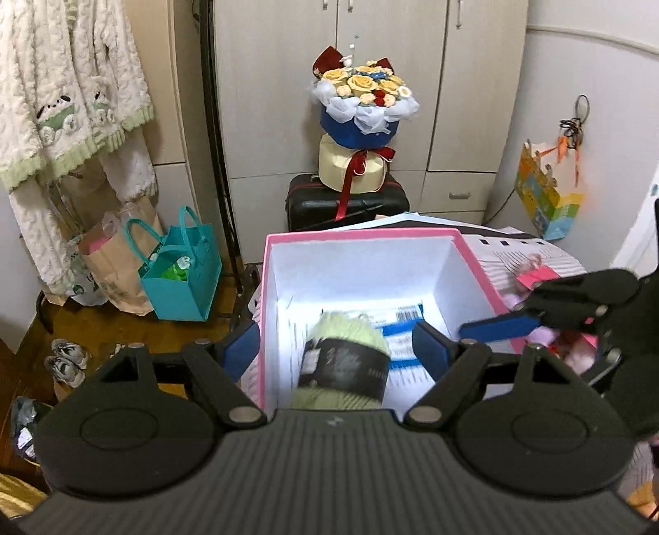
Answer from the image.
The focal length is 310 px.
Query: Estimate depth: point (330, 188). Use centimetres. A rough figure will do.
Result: Close to 86 centimetres.
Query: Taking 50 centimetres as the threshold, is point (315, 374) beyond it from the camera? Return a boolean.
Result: False
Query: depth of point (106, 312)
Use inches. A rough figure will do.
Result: Estimated at 42 inches.
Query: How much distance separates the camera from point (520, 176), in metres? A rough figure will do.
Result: It's roughly 0.86 metres from the lens.
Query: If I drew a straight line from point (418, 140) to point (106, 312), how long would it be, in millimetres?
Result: My estimate is 1457 millimetres.
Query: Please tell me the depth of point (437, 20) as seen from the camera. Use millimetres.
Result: 702 millimetres from the camera.
